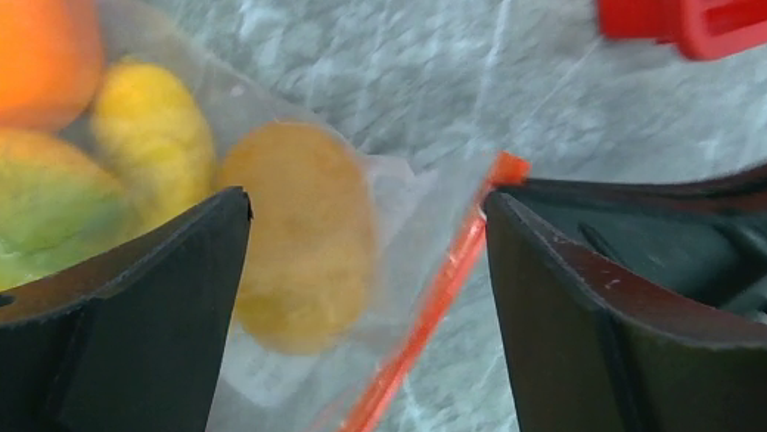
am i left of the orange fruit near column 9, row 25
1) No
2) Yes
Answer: 1)
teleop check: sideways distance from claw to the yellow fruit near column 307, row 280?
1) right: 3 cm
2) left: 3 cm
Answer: 2)
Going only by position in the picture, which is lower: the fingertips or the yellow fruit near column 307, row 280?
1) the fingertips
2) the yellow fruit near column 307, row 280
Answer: 2)
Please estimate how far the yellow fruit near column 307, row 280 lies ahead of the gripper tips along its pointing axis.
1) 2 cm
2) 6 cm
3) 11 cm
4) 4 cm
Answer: 1)
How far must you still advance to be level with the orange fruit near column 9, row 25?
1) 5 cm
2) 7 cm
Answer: 1)
